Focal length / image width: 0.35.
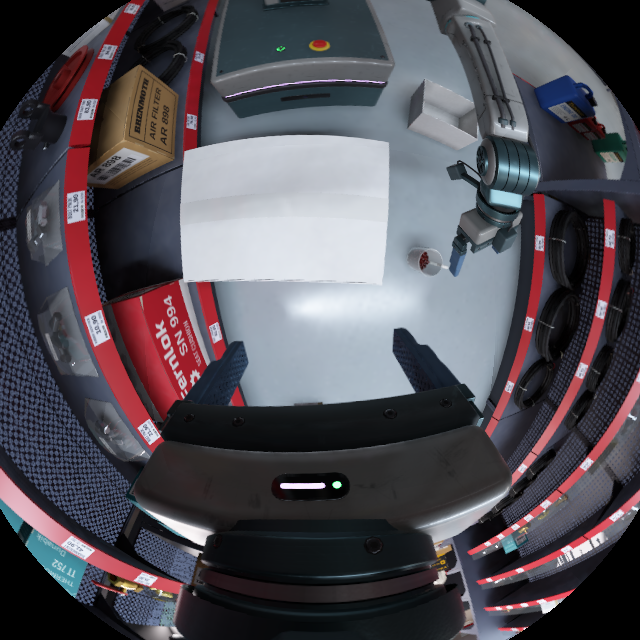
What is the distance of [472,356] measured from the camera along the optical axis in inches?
32.20

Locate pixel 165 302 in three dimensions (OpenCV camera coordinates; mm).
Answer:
(-351, -40, 424)

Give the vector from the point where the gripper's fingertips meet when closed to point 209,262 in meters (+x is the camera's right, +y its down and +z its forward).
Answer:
(-0.213, -0.131, 0.225)

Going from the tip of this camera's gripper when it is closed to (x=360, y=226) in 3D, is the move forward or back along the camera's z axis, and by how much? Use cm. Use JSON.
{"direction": "forward", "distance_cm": 20.5}

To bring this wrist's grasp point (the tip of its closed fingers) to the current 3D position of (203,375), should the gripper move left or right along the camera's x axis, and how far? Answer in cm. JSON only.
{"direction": "left", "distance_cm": 6.8}

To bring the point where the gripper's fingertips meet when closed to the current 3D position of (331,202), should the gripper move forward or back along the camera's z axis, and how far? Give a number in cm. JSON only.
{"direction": "forward", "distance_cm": 19.0}

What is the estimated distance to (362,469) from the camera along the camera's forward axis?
4.7cm

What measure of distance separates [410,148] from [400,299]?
0.526 metres

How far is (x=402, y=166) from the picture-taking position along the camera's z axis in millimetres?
565

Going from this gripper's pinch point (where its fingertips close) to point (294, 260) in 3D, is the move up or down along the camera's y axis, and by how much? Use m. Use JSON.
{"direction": "up", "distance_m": 0.127}

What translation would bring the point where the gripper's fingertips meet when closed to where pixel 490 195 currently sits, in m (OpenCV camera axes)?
(0.217, -0.178, 0.032)

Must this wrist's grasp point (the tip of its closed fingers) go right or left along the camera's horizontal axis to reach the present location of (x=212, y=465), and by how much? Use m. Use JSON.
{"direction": "left", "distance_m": 0.029}

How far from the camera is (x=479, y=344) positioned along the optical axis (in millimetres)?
797

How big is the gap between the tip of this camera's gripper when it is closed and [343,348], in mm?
641

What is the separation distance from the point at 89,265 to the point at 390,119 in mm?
879

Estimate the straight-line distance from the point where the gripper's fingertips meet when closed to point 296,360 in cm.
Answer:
66.6

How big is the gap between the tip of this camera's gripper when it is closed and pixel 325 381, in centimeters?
71.7

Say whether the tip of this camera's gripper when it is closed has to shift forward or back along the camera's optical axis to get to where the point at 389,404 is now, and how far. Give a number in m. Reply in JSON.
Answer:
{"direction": "back", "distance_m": 0.093}

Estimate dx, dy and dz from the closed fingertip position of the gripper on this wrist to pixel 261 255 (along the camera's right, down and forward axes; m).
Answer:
(-0.105, -0.137, 0.223)

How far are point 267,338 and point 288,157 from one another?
1.942 ft
